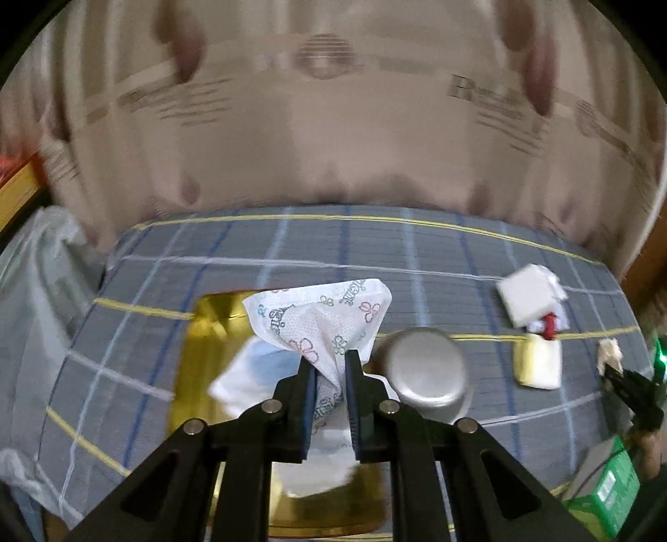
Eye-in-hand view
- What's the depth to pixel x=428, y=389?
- about 203 mm
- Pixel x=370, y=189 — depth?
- about 416 mm
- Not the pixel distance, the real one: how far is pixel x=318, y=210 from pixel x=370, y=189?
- about 99 mm
